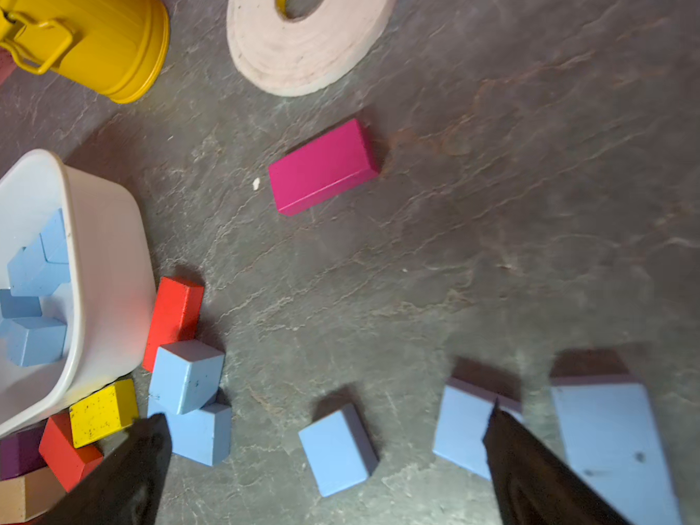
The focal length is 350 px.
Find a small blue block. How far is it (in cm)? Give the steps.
Location: (338, 451)
Opposite edges: (309, 463), (368, 437)
Apparent size = √((368 - 309)² + (463 - 437)²) = 64 px
Actual size ≈ 3.3 cm
Distance = focal length · actual size / apparent size = 350 · 3.3 / 64 = 18.0 cm
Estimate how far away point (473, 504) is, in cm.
15.5
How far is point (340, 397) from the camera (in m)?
0.19
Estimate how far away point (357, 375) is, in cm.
18.6
